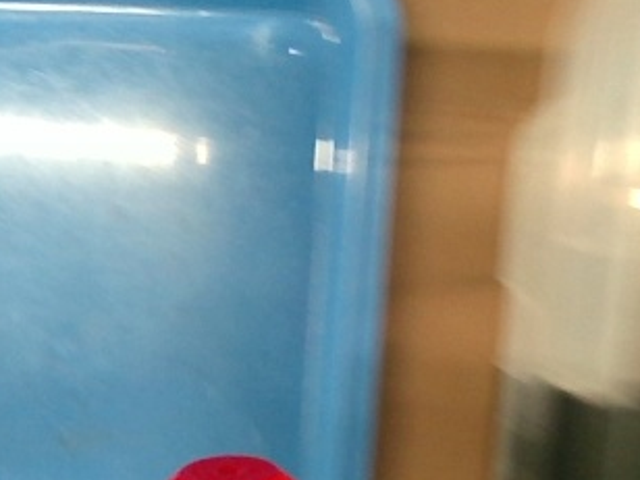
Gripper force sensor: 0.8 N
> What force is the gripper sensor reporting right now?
The gripper force sensor reads 0.8 N.
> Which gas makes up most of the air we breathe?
Nitrogen
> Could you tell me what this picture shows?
It is a blurry close view of a shiny blue tray on a brown surface, with a red rounded object at the bottom edge and a pale, blurred object on the right.
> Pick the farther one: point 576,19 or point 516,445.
point 576,19
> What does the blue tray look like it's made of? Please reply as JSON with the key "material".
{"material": "plastic"}
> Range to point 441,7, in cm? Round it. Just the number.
33
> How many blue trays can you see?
There is one blue tray.
